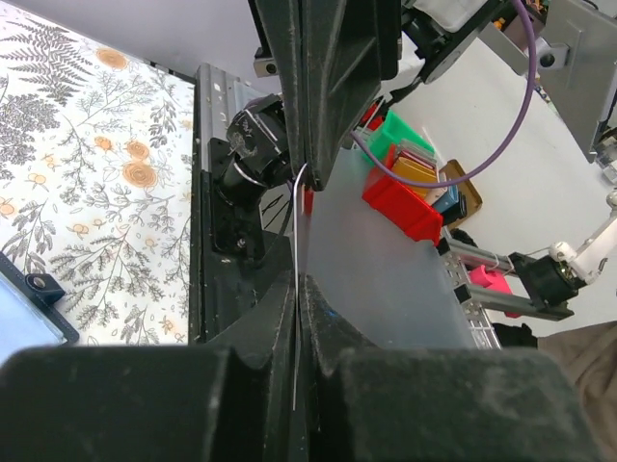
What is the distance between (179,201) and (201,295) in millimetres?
124

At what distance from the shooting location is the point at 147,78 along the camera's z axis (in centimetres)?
56.1

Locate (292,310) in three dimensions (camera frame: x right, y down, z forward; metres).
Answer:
(-0.002, 0.021, 0.103)

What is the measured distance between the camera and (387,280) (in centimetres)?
61.9

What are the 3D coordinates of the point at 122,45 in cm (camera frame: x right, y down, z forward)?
(-28.5, -30.1, 59.7)

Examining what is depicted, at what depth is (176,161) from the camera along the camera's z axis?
50.1cm

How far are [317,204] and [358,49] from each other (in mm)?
461

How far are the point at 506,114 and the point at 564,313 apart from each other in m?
2.05

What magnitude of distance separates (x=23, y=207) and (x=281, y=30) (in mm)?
335

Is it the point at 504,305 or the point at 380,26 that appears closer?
the point at 380,26

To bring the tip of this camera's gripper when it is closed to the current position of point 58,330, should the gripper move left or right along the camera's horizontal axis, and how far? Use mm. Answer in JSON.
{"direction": "left", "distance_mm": 196}

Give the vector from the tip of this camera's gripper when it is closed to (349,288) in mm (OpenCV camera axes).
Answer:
(72, 61, 406)

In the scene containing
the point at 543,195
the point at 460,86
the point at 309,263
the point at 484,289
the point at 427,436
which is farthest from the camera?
the point at 460,86

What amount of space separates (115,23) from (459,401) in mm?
700

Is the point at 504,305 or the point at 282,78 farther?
the point at 504,305

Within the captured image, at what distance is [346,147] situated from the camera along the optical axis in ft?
2.60

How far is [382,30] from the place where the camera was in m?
0.17

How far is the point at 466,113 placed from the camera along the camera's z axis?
8.708 ft

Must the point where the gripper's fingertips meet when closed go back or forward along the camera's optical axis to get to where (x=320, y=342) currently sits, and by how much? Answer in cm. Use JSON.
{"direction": "back", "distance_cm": 7.1}

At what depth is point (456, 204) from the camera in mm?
704

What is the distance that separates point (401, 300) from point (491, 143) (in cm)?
229.6

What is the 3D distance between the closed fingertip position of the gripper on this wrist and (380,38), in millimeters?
121

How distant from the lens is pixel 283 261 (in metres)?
0.51

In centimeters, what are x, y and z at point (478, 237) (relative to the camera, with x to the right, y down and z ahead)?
(124.7, 2.2, 264.7)

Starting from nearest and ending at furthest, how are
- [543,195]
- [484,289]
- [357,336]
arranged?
[357,336] → [484,289] → [543,195]

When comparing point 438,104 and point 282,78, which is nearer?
point 282,78

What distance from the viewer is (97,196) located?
406 millimetres
